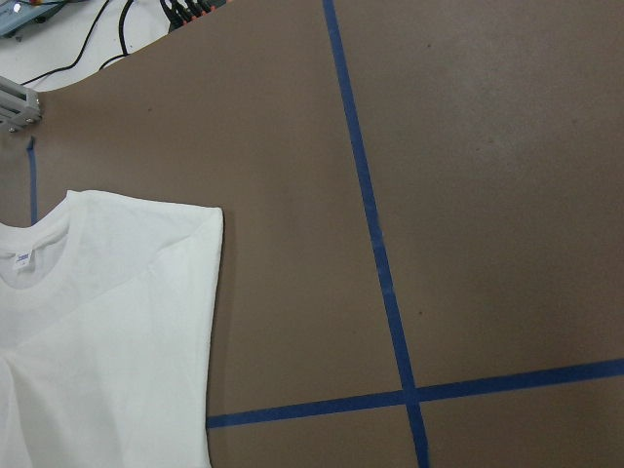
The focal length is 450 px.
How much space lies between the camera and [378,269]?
14.02 inches

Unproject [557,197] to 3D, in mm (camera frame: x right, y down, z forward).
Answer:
(170, -25, 314)

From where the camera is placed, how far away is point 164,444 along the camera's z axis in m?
0.403

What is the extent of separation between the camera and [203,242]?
42.7 centimetres

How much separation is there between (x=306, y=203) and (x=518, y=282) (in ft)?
0.585

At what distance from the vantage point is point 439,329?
1.083ft

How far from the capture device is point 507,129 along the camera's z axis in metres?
0.335

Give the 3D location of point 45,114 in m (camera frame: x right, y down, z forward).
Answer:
(-0.329, -0.145, 0.552)

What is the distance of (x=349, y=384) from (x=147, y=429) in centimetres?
20.1

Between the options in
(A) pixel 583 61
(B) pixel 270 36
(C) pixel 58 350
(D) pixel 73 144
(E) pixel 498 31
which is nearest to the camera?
(A) pixel 583 61

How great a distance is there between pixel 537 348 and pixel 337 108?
24.6 cm

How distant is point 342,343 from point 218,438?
14.0cm

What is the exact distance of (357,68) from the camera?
15.54 inches

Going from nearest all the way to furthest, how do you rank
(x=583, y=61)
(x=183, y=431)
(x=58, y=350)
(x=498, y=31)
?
1. (x=583, y=61)
2. (x=498, y=31)
3. (x=183, y=431)
4. (x=58, y=350)

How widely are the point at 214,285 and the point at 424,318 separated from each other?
19.1 cm

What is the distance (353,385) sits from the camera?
34.9 cm

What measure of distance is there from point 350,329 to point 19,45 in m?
0.804

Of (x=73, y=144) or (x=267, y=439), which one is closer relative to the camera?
(x=267, y=439)

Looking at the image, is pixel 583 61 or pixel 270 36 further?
pixel 270 36

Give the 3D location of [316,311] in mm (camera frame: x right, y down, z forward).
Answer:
(3, 65, 371)

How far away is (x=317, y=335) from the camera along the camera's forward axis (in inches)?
14.46

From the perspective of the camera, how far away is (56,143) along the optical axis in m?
0.540

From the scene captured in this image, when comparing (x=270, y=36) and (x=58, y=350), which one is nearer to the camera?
(x=270, y=36)
